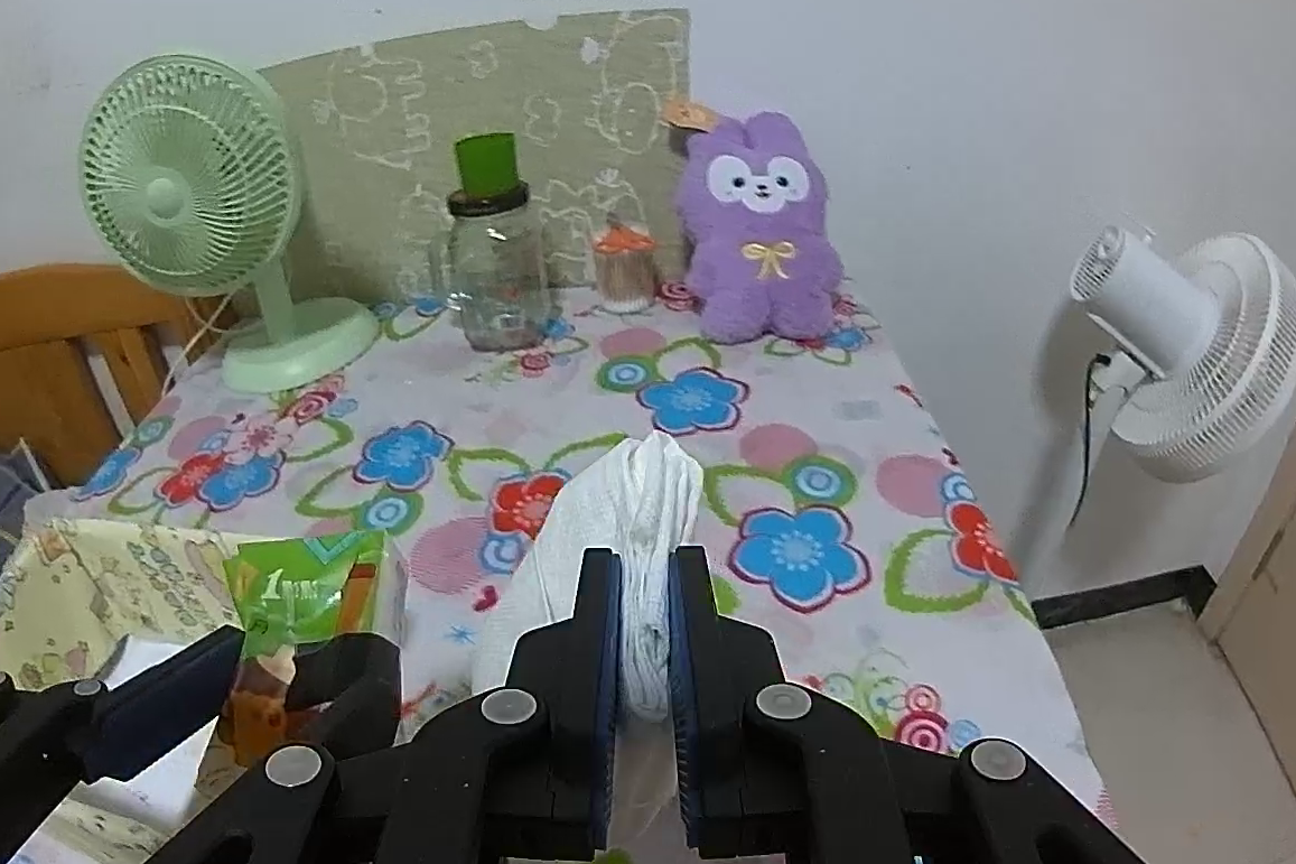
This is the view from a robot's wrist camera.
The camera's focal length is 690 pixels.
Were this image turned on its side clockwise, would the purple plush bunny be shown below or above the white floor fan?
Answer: above
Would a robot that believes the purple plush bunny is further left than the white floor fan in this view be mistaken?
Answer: no
